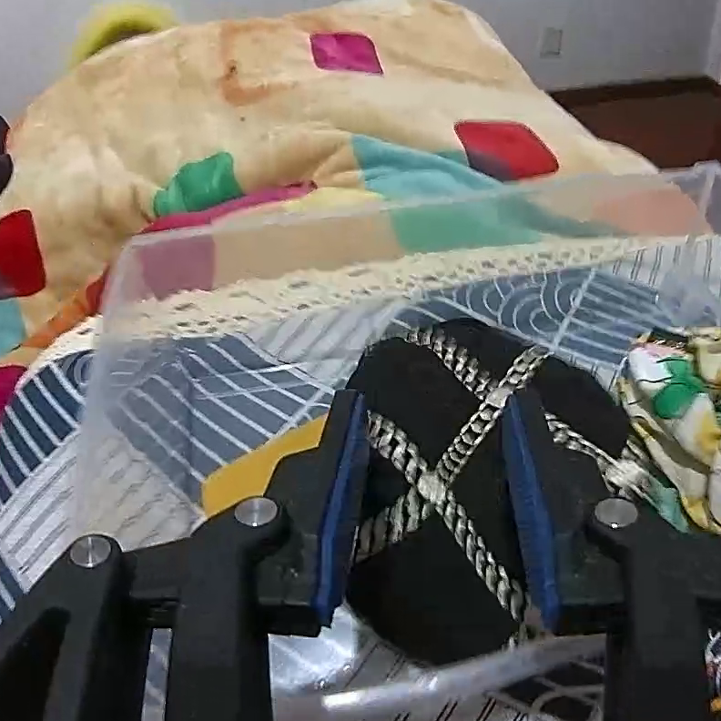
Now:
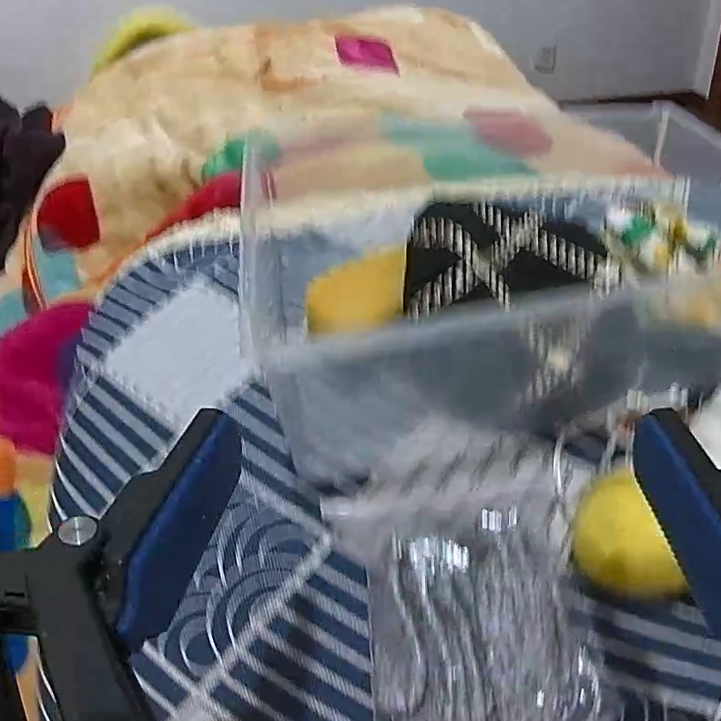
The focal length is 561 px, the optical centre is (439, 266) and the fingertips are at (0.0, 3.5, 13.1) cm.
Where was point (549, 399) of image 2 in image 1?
[524, 654]
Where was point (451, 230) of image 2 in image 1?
[398, 442]
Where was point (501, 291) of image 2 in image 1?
[464, 529]
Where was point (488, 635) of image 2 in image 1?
out of view
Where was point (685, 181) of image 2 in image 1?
out of view
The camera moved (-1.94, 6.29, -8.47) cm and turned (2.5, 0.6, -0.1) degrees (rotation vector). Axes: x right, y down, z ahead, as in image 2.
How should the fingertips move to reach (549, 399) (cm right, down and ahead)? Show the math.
In image 1: (524, 654)
Lens distortion: too large to triangulate
Estimated depth ≈ 19.5 cm
Right of the camera ≈ 4.0 cm
Down from the camera ≈ 4.8 cm
From the fingertips = (right, down, depth) − fingertips = (4.0, 4.8, 19.5) − (0.0, 3.5, 13.1) = (4.0, 1.3, 6.4) cm
Between the fingers? no
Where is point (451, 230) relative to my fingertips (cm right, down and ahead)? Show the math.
In image 1: (398, 442)
Lens distortion: small
With the camera's turn undone = (398, 442) rotated by (-2.5, -0.6, 0.1) degrees = (391, 469)
Parallax in y = 469 − 230 = 239 px
Pixels from centre = 469 − 266 = 203 px
Depth = (focal length × move down − pixels from centre × move ahead) ÷ parallax = (561 × 6.29 − 203 × (-8.47)) ÷ 239 = (3528.69 − (-1719.41)) ÷ 239 = 5248.1 ÷ 239 = 22.0 cm
Right of the camera = (x − centre x) × depth ÷ focal length = (451 − 439) × 22.0 ÷ 561 = 0.5 cm
Down from the camera = (y − centre y) × depth ÷ focal length = (230 − 266) × 22.0 ÷ 561 = -1.4 cm
From the fingertips = (right, down, depth) − fingertips = (0.5, -1.4, 22.0) − (0.0, 3.5, 13.1) = (0.5, -4.9, 8.9) cm
Between the fingers? no
